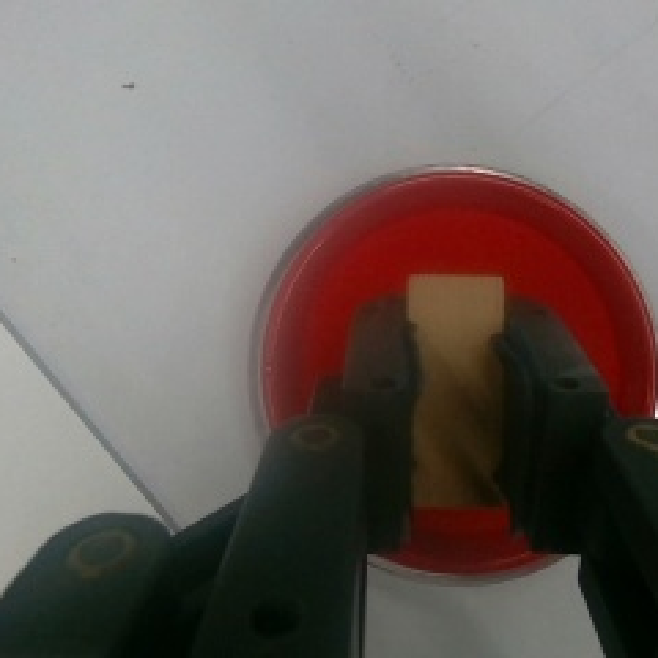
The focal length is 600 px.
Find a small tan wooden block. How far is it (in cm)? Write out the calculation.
Location: (453, 302)
Edge pixels: (455, 278), (455, 505)
Span in pixels = 505 - 278 = 227 px
Actual span ~ 3.5 cm
Distance = focal length * actual span / span in pixels = 600 * 3.5 / 227 = 9.3 cm
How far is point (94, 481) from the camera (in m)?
0.115
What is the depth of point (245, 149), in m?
0.128
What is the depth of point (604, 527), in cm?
7.1
